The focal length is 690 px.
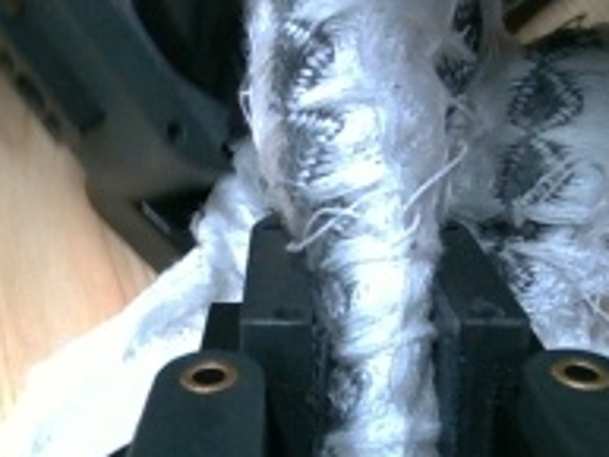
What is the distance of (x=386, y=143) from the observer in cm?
8.4

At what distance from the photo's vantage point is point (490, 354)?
0.076 metres

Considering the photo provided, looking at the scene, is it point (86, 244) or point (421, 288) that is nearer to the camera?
point (421, 288)

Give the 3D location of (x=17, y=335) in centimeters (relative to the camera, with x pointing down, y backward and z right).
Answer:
(1.8, -11.2, -4.7)

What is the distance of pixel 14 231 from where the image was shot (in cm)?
12.2

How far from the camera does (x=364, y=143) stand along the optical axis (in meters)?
0.084

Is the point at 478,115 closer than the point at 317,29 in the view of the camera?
No

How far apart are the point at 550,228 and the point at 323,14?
4.6 centimetres

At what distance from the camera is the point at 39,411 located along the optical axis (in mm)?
83

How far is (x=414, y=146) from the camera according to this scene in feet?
0.282

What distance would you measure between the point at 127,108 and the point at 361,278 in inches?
1.65

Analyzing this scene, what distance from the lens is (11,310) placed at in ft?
0.375

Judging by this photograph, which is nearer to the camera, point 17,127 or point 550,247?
point 550,247

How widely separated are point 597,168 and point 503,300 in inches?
1.36

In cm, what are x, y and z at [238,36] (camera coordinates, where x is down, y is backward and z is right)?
(-2.4, -8.5, -0.8)

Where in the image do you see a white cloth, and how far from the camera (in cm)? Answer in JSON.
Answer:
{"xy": [361, 203], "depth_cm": 8.4}

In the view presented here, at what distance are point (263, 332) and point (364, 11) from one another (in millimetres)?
40

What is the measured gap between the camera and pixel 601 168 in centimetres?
10.1
